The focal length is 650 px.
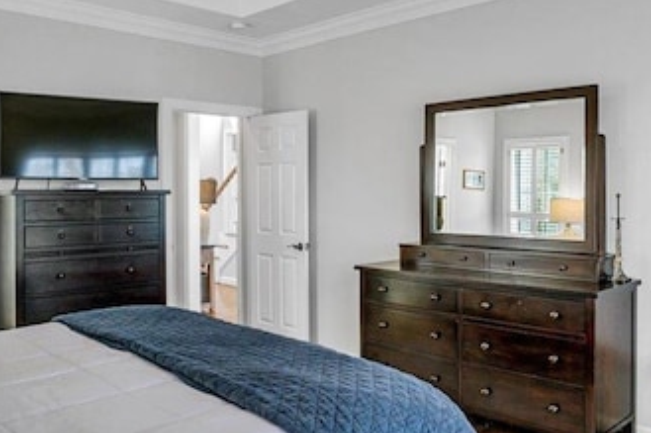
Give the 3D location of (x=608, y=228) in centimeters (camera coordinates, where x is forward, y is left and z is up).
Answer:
(335, -154, -7)

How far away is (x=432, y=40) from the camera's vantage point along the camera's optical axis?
426 cm

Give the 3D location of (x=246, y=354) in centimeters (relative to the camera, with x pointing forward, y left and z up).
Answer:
(226, 25, -46)

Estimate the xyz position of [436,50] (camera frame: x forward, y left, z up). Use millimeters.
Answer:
(4238, -752, 1123)

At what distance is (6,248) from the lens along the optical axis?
438cm

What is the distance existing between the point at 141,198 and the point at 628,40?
3.34 metres

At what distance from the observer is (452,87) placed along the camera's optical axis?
4.15 metres

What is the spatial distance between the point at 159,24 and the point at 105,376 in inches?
140

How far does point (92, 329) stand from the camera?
278 cm

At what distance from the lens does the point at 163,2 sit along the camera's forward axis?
453 cm

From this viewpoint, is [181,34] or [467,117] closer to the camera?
[467,117]

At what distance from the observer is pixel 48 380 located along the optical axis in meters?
2.18

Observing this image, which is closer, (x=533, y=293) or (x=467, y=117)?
(x=533, y=293)

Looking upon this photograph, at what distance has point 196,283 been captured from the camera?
19.3 ft

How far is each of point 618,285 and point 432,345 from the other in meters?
1.09

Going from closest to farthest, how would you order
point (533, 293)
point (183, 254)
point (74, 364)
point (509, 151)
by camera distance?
point (74, 364), point (533, 293), point (509, 151), point (183, 254)

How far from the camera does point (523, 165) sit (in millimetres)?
3601

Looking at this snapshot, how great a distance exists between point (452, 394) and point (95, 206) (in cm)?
264

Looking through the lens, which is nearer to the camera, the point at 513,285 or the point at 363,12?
the point at 513,285

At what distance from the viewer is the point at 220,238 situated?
863 centimetres

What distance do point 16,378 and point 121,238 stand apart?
2.51 m

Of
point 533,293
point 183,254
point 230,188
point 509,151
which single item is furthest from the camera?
point 230,188

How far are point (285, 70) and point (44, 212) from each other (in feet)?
7.15
